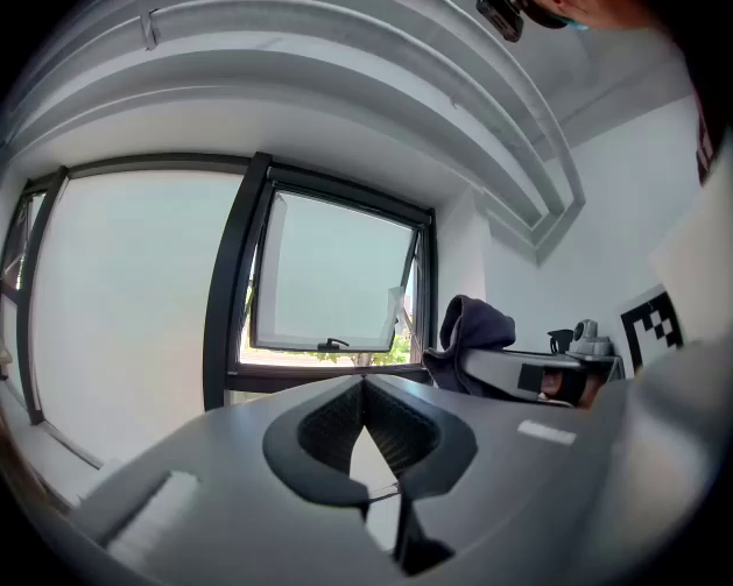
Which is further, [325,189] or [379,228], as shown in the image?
[379,228]

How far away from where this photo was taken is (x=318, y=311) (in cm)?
90.6

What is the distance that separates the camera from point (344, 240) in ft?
2.92

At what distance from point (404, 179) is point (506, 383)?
89.1cm

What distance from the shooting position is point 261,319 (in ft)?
2.63

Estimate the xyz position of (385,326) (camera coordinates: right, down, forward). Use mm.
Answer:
(115, 210, 1072)

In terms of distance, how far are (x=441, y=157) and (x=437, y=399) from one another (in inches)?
34.64

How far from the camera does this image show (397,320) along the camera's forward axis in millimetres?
1029

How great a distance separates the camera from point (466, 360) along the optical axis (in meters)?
0.15

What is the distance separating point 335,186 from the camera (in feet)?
2.29

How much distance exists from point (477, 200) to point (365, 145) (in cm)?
56.6

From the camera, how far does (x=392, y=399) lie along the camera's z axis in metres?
0.08

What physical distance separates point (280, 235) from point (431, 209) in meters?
0.84

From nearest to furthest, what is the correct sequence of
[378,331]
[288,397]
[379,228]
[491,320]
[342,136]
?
[288,397] < [491,320] < [342,136] < [379,228] < [378,331]

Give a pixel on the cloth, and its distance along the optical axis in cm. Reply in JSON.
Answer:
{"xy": [473, 327], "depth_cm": 15.2}

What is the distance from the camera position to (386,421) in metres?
0.08

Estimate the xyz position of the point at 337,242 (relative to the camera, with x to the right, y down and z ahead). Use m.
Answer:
(-0.150, -0.258, 0.878)

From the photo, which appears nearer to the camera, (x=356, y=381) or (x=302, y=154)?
(x=356, y=381)
